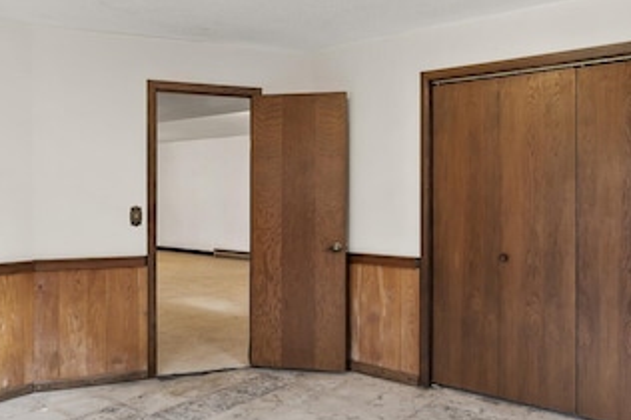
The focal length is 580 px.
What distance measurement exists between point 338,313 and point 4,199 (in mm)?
2292

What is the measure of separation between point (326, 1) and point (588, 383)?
2.56 meters

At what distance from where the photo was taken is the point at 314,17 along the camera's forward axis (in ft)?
11.5

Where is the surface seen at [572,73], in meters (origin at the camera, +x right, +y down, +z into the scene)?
(1.43, -0.76, 3.18)

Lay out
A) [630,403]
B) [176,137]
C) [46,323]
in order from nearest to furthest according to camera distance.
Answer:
[630,403]
[46,323]
[176,137]

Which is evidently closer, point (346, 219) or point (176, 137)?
point (346, 219)

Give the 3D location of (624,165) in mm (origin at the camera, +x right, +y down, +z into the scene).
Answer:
(1635, -241, 3028)

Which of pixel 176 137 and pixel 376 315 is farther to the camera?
pixel 176 137

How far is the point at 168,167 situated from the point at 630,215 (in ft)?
32.2

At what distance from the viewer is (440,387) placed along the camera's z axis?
12.3 ft

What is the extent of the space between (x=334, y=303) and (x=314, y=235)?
0.50 meters

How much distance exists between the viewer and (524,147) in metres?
3.35

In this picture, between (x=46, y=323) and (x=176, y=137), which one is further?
(x=176, y=137)

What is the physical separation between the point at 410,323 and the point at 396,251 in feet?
1.60

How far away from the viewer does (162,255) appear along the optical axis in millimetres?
11373

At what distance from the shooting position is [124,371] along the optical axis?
12.8 ft

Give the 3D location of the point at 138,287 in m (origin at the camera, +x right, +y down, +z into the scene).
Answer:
(-1.21, 0.52, 3.97)

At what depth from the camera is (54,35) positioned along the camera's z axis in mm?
3721

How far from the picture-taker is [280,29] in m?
3.77

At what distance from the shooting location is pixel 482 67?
3.48 metres

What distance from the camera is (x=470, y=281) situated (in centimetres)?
359

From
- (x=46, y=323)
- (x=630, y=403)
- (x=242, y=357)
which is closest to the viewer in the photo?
(x=630, y=403)

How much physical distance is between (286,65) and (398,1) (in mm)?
1312
